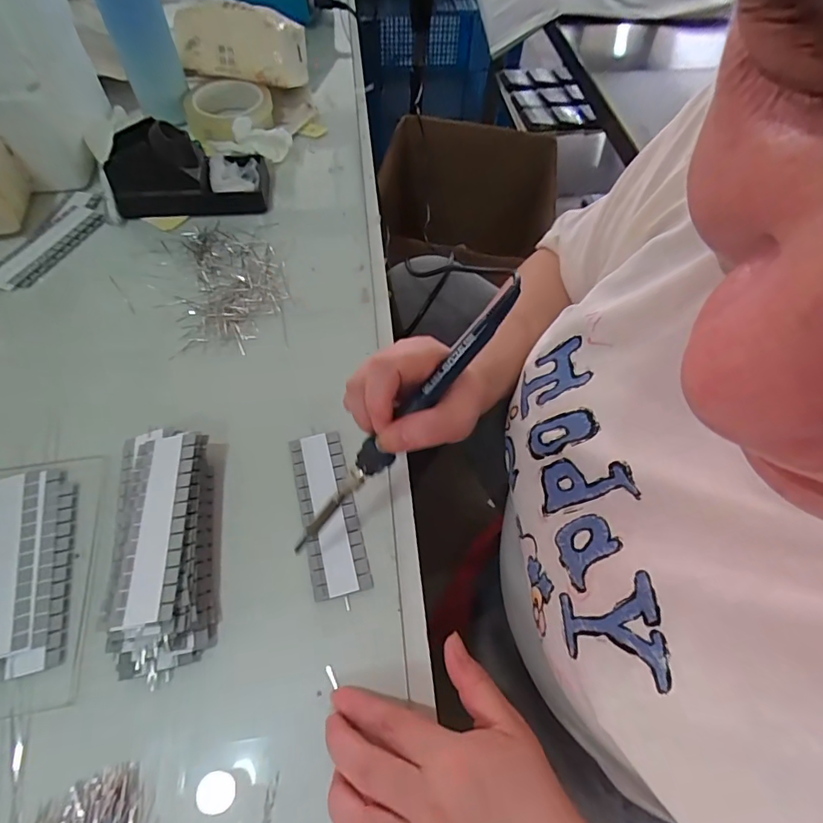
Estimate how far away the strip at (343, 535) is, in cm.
35.9
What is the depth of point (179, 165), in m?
0.476
